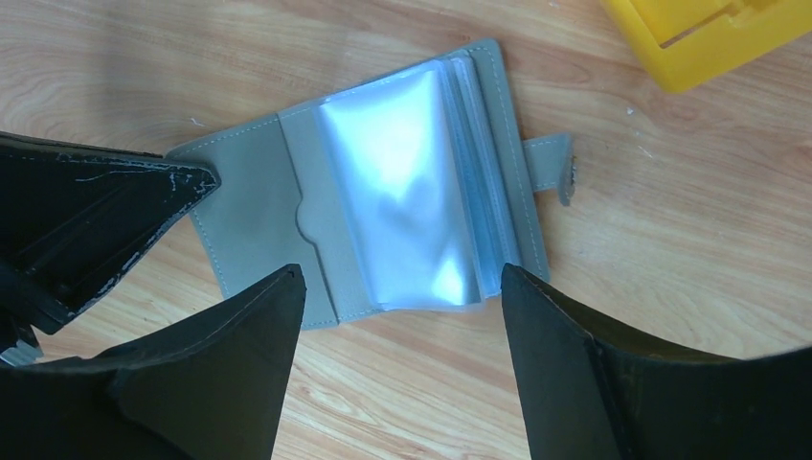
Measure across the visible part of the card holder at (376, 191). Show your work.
Actual size ≈ 18.1 cm
Edges: (213, 267), (570, 143)
Size in the image = √((570 - 213)² + (267 - 143)²) = 378 px
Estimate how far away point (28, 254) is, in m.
0.142
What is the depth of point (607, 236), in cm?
17.1
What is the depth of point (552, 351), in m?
0.097
